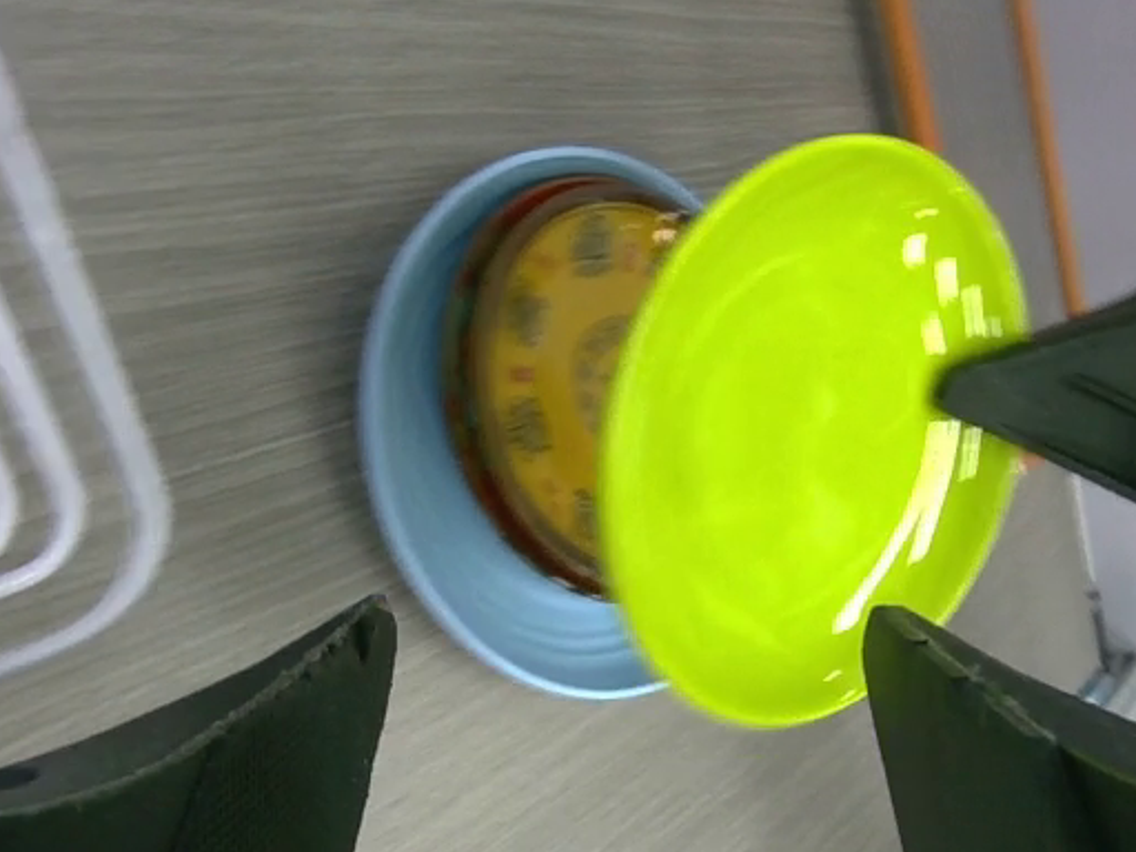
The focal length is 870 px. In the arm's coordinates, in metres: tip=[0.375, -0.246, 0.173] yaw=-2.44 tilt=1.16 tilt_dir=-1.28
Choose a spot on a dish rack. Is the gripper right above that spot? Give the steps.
Dish rack: pixel (56, 489)
Where the gripper would land: (294, 615)
Error right in the picture: about -0.062 m
Error up in the picture: about 0.032 m
Picture right, in the arm's axes = (cos(yaw), sin(yaw)) = (cos(-2.44), sin(-2.44)) = (-0.764, -0.645)
Picture up, in the arm's axes = (-sin(yaw), cos(yaw)) = (0.645, -0.764)
Move = error right * picture right + error up * picture up = -0.062 * (-0.764, -0.645) + 0.032 * (0.645, -0.764) = (0.068, 0.016) m
New position = tip + move = (0.375, -0.246) + (0.068, 0.016) = (0.443, -0.230) m
Length of the move = sqrt(0.068^2 + 0.016^2) = 0.070 m
Lined up (within 0.02 m)? 0.070 >= 0.02, so no
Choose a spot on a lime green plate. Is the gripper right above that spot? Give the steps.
Lime green plate: pixel (790, 489)
Where the gripper would land: (294, 615)
Error right in the picture: about 0.087 m
Error up in the picture: about 0.034 m
Picture right, in the arm's axes = (cos(yaw), sin(yaw)) = (cos(-2.44), sin(-2.44)) = (-0.764, -0.645)
Picture up, in the arm's axes = (-sin(yaw), cos(yaw)) = (0.645, -0.764)
Move = error right * picture right + error up * picture up = 0.087 * (-0.764, -0.645) + 0.034 * (0.645, -0.764) = (-0.045, -0.082) m
New position = tip + move = (0.375, -0.246) + (-0.045, -0.082) = (0.330, -0.328) m
Length of the move = sqrt((-0.045)^2 + (-0.082)^2) = 0.094 m
Lined up (within 0.02 m)? 0.094 >= 0.02, so no
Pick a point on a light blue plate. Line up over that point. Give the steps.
Light blue plate: pixel (558, 640)
Where the gripper would land: (294, 615)
Error right in the picture: about 0.088 m
Error up in the picture: about -0.009 m
Picture right, in the arm's axes = (cos(yaw), sin(yaw)) = (cos(-2.44), sin(-2.44)) = (-0.764, -0.645)
Picture up, in the arm's axes = (-sin(yaw), cos(yaw)) = (0.645, -0.764)
Move = error right * picture right + error up * picture up = 0.088 * (-0.764, -0.645) + (-0.009) * (0.645, -0.764) = (-0.073, -0.050) m
New position = tip + move = (0.375, -0.246) + (-0.073, -0.050) = (0.302, -0.296) m
Length of the move = sqrt((-0.073)^2 + (-0.050)^2) = 0.088 m
Lined up to begin with (within 0.02 m)? 0.088 >= 0.02, so no
